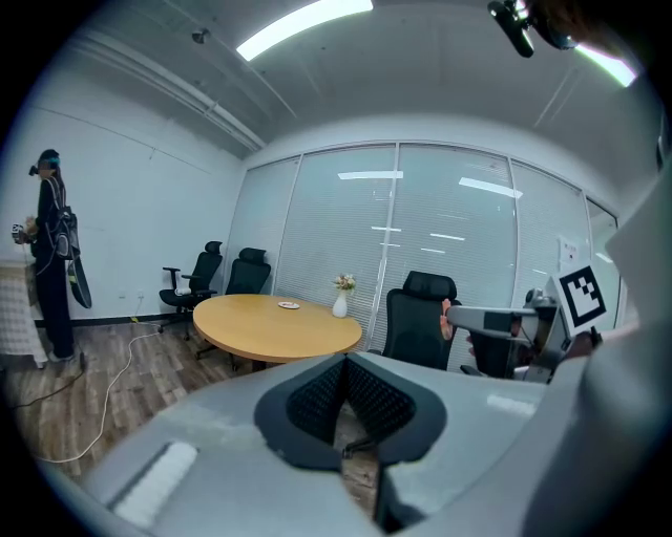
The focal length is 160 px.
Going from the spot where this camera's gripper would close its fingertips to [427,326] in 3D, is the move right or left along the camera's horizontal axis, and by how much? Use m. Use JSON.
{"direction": "right", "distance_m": 0.551}

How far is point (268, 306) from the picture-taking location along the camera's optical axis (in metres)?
1.023

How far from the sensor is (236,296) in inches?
42.59

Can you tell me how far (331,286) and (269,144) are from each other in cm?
233.0

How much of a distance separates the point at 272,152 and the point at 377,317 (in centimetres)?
249.6

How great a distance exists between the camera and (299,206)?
1.603 metres

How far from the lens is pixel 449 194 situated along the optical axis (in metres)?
1.057

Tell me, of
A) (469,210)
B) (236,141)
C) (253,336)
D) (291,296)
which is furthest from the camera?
(236,141)

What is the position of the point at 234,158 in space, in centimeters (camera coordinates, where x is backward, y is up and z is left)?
(-196.8, 178.7, 167.1)

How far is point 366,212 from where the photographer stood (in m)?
1.322

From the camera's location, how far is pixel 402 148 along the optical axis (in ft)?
3.970

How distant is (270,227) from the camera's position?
5.721ft

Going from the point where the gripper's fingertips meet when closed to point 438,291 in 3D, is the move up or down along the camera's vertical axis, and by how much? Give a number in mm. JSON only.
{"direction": "down", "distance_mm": 83}

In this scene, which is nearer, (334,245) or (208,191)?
(334,245)

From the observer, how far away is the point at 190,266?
1734mm

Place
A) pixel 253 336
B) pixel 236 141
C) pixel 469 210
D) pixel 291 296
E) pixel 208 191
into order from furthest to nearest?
pixel 236 141, pixel 208 191, pixel 291 296, pixel 469 210, pixel 253 336

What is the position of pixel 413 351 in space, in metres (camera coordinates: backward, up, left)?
(-0.889, -0.525, -0.473)

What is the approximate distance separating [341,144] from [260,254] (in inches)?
58.53

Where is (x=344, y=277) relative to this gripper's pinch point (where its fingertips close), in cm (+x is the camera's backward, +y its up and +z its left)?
(-96.3, 0.0, -3.4)

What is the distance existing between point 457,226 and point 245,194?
8.551 ft

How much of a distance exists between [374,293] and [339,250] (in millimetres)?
481

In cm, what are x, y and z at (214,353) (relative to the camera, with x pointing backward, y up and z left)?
(-126.1, -86.4, 126.6)

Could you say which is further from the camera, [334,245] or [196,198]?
[196,198]

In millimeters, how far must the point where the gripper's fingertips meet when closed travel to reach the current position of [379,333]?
1246

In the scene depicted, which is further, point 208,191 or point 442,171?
point 208,191

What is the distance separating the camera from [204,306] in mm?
707

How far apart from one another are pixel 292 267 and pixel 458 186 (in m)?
1.696
